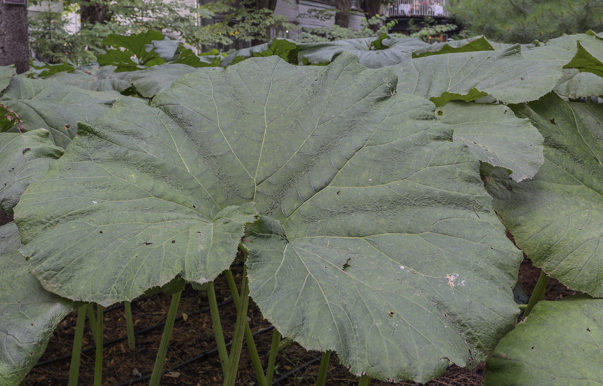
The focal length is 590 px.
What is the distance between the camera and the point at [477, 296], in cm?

94.6

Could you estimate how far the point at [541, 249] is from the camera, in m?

1.127

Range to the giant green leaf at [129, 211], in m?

0.998

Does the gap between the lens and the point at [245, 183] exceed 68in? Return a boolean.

false

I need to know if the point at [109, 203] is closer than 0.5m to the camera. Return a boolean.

false

